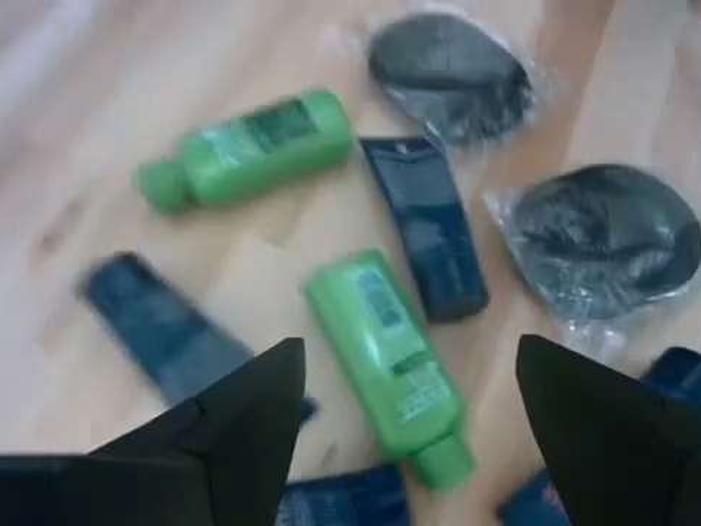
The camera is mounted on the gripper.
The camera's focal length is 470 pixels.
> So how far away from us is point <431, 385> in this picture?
about 7.0 in
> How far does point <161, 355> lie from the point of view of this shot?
about 7.4 in
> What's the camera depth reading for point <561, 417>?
about 3.3 in
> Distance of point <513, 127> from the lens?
about 10.2 in
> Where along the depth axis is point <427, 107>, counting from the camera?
about 10.2 in
